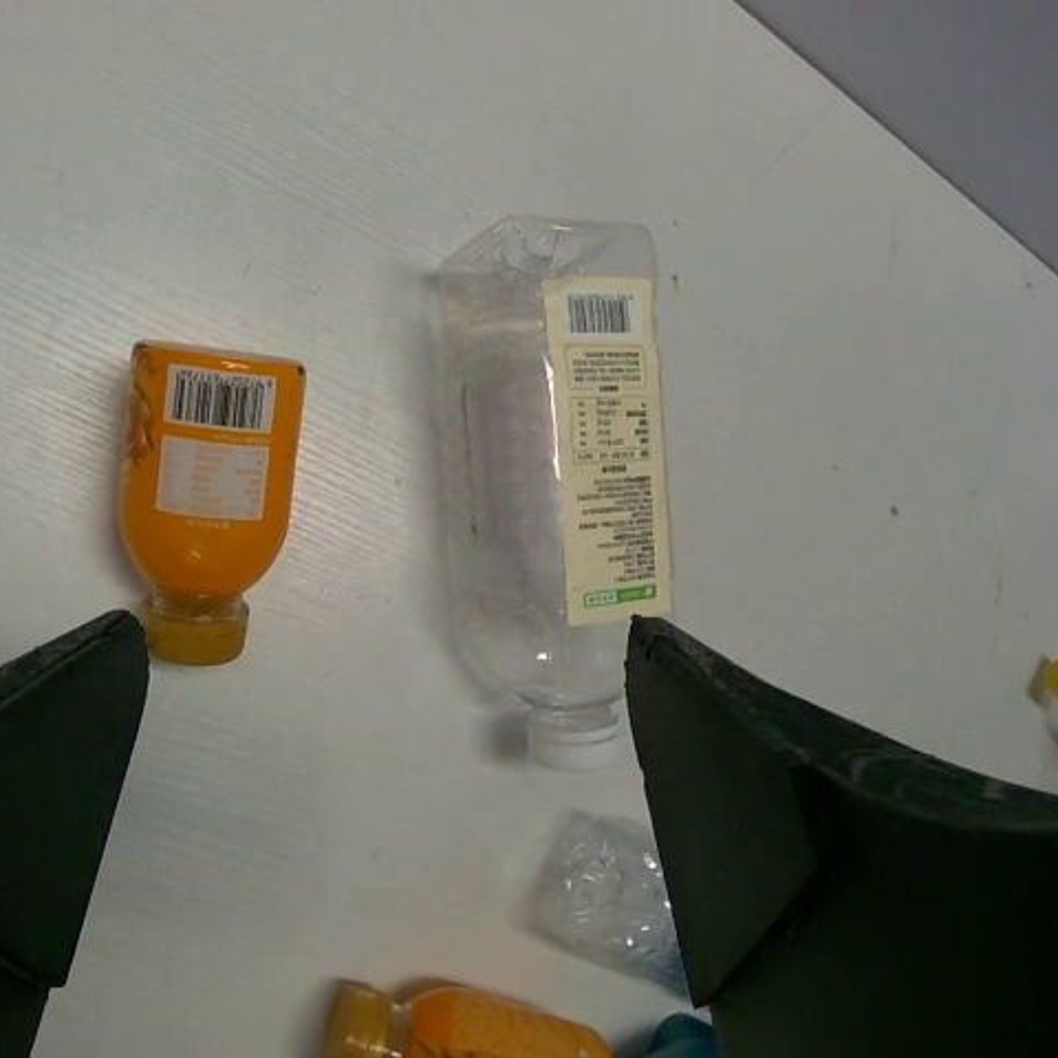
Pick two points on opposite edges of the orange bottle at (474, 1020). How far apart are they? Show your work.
Real span ≈ 10.0 cm
Edge pixels: (331, 1020), (563, 1020)
Span in pixels = 563 − 331 = 232 px
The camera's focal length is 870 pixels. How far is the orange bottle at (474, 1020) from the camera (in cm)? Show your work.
Distance from the camera = focal length × real span / span in pixels = 870 × 10.0 / 232 = 37.5 cm
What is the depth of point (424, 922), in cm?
39.7
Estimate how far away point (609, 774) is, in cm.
43.8
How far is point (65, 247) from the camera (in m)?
0.338
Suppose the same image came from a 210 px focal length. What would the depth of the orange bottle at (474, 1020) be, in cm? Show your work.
Distance from the camera = focal length × real span / span in pixels = 210 × 10.0 / 232 = 9.1 cm
